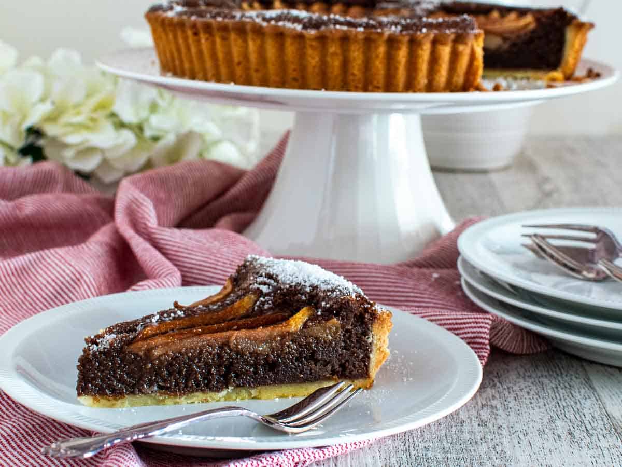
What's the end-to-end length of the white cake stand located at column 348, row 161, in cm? 29.1 cm
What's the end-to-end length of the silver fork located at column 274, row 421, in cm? 13.0 cm
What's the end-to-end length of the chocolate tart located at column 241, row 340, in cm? 13.7 cm
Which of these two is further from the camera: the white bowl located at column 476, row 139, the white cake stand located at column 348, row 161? the white bowl
